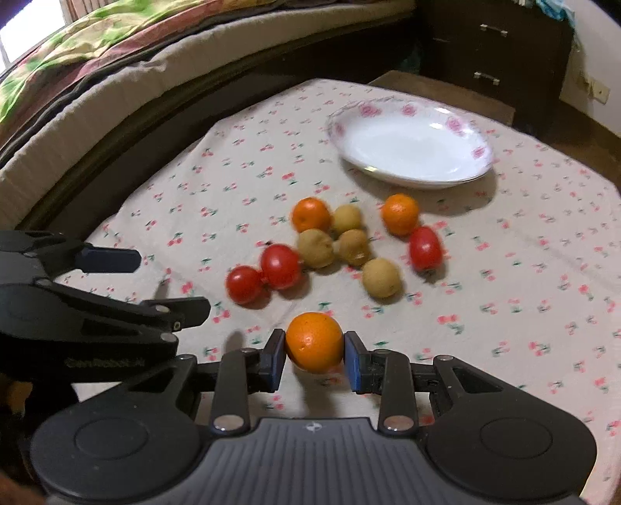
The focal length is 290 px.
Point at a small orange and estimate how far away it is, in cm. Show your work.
Position in the image: (314, 340)
Edge pixels: (314, 312), (314, 373)
Size in the image = 373 - 312 = 61 px
Physical size ≈ 2.9 cm
Distance from the camera = focal length × physical size / size in the image = 290 × 2.9 / 61 = 13.8 cm
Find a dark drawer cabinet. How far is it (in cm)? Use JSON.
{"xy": [489, 51], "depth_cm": 62.8}
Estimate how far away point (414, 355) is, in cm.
17.9
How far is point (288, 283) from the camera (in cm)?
20.3
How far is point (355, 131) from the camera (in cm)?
31.1
